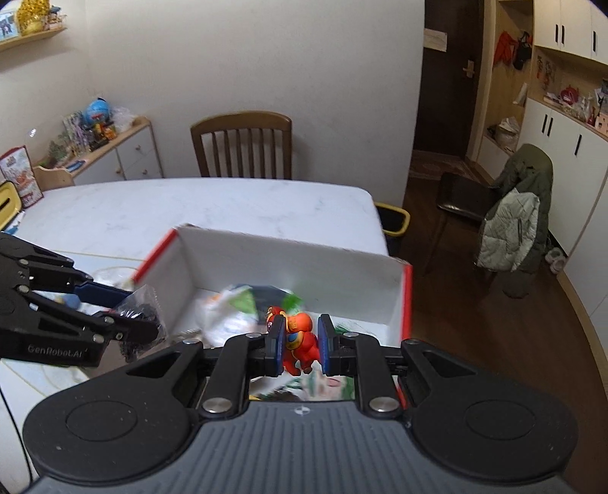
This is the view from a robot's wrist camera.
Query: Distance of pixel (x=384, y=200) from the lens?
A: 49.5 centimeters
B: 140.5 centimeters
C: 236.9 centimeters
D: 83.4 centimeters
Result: B
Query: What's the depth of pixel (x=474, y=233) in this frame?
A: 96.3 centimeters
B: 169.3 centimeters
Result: B
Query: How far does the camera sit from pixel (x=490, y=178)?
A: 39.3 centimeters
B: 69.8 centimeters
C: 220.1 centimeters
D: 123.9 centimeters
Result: C
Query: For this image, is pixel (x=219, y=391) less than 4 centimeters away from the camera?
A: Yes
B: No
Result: B
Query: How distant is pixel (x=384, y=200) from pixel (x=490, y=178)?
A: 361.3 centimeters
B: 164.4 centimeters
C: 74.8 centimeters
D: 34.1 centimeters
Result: B
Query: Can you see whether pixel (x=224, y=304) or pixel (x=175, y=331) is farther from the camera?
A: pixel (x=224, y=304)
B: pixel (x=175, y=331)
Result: B
